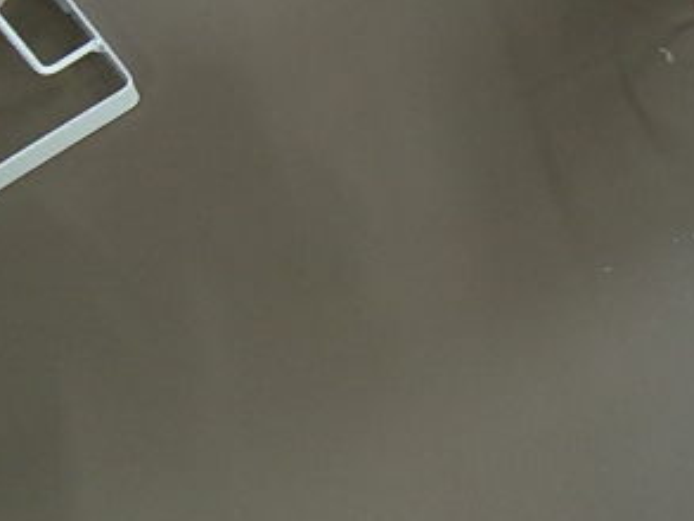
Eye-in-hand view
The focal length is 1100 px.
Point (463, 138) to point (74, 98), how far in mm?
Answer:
162
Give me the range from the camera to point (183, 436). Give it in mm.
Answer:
419
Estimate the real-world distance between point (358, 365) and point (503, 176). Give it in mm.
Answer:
100
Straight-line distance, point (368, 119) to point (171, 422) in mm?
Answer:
148
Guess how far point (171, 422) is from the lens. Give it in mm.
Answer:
421
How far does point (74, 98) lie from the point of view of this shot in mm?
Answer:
469
